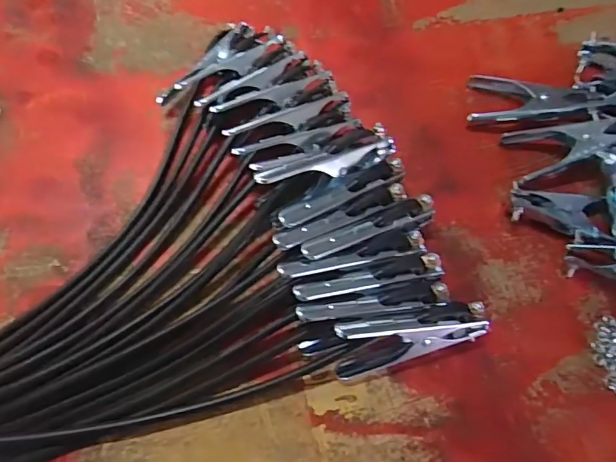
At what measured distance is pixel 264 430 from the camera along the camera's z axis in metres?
0.402

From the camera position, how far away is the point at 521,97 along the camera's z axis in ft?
1.616

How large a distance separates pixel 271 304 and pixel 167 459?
15.3 centimetres

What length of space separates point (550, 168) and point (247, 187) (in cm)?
29.5

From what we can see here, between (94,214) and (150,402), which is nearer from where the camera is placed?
(150,402)

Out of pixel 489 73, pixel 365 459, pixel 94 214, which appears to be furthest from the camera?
pixel 489 73

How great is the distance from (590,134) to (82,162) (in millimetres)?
510

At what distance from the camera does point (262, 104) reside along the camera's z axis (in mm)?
496

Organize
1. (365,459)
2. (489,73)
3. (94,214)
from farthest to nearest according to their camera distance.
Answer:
(489,73) > (94,214) > (365,459)

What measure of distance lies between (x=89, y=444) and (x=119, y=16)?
1.509ft

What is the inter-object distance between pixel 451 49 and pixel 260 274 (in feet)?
1.131

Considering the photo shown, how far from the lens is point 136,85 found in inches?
20.77

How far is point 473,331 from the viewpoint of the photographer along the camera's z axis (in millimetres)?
414

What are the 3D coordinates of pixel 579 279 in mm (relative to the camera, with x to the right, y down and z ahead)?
(260, 46, 453)

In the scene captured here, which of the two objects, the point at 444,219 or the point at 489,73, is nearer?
the point at 444,219

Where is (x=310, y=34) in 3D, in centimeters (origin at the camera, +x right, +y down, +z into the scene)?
(0.3, -22.8, 55.1)

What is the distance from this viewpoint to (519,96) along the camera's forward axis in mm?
495

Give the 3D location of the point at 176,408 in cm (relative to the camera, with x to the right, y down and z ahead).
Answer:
(-11.3, 15.3, 40.8)

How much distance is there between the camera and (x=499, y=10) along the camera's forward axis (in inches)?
22.10

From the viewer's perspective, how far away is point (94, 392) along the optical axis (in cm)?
41.1

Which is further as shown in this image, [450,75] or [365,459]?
[450,75]

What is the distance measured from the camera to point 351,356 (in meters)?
0.421

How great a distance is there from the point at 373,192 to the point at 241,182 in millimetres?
131
